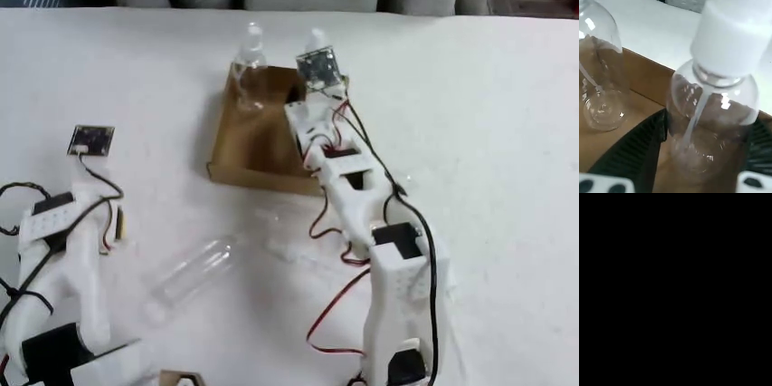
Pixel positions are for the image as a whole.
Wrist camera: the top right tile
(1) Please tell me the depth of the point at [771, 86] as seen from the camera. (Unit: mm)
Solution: ~208mm.
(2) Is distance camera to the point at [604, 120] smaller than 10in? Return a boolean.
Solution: True
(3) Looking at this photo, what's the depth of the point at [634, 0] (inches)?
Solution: ~10.7in.
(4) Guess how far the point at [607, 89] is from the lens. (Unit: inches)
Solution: ~5.6in.
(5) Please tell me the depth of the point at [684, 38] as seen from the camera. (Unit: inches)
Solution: ~9.4in.
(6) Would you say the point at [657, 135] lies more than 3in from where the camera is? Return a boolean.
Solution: True
